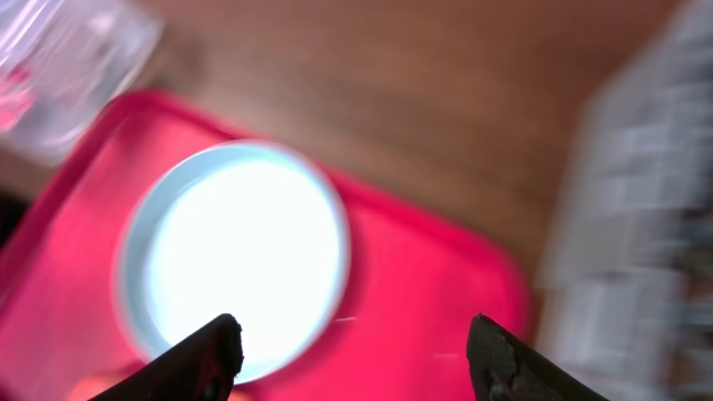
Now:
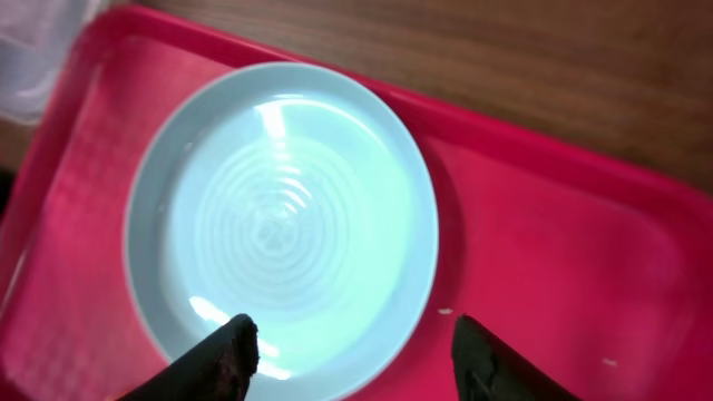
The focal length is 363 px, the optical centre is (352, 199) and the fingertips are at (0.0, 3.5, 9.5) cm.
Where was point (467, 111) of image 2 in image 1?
[375, 187]
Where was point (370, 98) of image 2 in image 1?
[316, 174]
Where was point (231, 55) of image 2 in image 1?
[220, 133]
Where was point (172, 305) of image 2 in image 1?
[149, 311]
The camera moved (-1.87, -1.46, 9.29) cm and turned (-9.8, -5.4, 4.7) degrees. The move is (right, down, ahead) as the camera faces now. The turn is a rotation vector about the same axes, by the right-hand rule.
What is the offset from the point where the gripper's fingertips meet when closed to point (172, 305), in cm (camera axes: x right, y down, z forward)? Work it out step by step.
Match in image 1: (149, 311)
Lens distortion: small
Without the rotation = (149, 311) rotated by (9.8, 5.4, -4.7) degrees = (205, 256)
Disparity in y = 256 - 305 = -49 px
Pixels from centre = 256 - 199 = 57 px
Depth = (focal length · move down - pixels from centre · move ahead) / disparity = (363 · (-1.46) - 57 · 9.29) / (-49) = (-529.98 - 529.53) / (-49) = -1059.51 / (-49) = 21.6 cm
Right of the camera ≈ -10.9 cm
Down from the camera ≈ 6.4 cm
Offset = (right, down, depth) - fingertips = (-10.9, 6.4, 21.6) - (0.0, 3.5, 9.5) = (-10.9, 2.9, 12.1) cm
Would closing now pinch that exact spot? no
